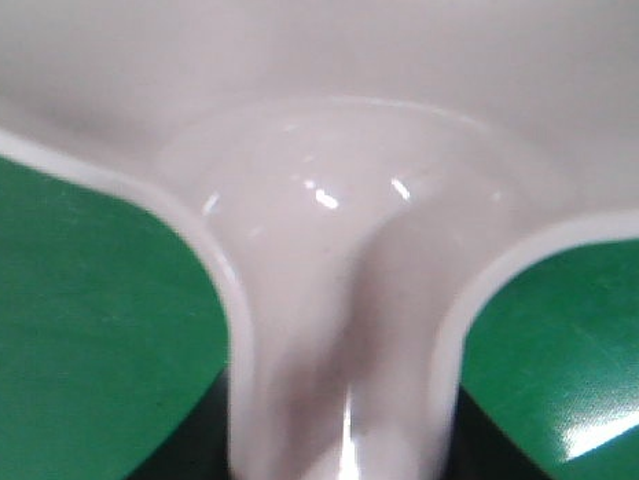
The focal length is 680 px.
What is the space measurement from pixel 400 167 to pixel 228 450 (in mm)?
55

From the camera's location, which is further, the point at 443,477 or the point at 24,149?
the point at 24,149

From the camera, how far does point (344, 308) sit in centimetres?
10.3

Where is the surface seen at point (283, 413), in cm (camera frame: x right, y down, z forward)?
(-0.5, 2.4, 9.5)

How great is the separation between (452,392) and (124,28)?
8.4cm

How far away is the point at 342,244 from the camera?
10.7 cm

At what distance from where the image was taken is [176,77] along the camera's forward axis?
125mm

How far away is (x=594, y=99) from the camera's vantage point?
121 mm

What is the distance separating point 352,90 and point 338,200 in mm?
24

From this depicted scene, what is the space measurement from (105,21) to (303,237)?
53mm

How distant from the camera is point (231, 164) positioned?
0.122m

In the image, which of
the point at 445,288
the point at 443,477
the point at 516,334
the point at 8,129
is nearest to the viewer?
the point at 443,477

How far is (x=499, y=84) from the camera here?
0.408 feet

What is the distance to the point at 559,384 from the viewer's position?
0.674 feet

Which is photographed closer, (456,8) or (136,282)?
(456,8)

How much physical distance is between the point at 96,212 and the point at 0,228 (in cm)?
3.6

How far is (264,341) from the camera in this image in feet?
0.332

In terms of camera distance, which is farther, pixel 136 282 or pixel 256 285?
pixel 136 282

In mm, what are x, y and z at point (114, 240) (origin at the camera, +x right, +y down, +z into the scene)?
(-58, 0, 194)

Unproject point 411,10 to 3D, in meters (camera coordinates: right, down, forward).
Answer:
(0.017, -0.043, 0.127)

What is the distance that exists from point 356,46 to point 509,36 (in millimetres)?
28

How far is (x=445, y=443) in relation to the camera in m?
0.093

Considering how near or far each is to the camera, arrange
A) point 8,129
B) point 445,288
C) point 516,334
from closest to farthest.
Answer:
1. point 445,288
2. point 8,129
3. point 516,334
